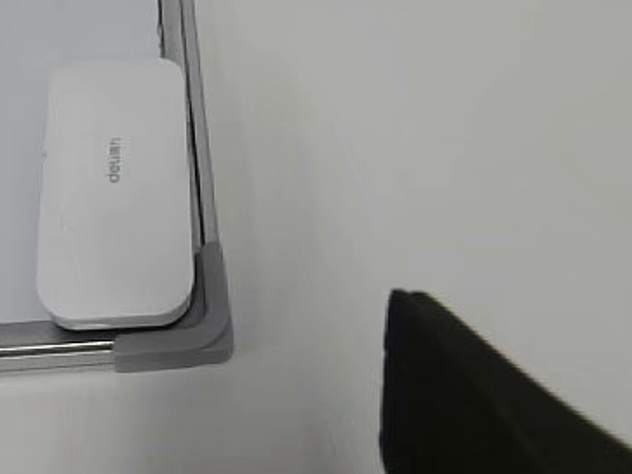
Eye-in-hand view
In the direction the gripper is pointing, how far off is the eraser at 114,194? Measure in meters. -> 0.219m forward.
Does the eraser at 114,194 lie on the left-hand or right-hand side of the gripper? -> For the eraser at 114,194, it's left.
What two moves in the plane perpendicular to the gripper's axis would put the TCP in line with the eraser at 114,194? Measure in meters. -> To center the eraser at 114,194 on the tool axis, the gripper moves 0.024m left and 0.081m down.
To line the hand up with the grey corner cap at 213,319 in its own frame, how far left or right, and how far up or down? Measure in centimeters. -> It's 1.5cm right and 11.2cm down in the gripper's frame.
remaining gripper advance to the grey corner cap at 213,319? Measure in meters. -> 0.173m forward.
